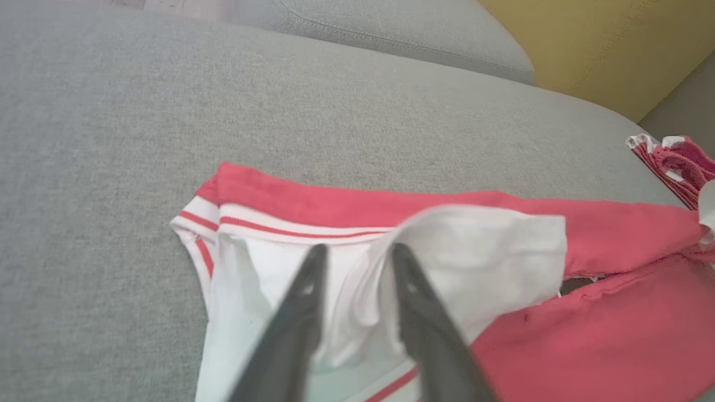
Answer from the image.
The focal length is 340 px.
Relative to the camera, is the spot at pixel 595,79 farther off than the spot at pixel 165,96? Yes or no?
yes
Relative to the camera, is the spot at pixel 378,17 farther off than the spot at pixel 673,159? Yes or no?
yes
Relative to the camera, is the spot at pixel 194,389 farther off than the spot at pixel 177,204? Yes or no?
no
Report the depth value at the spot at pixel 75,134.
18.0 centimeters
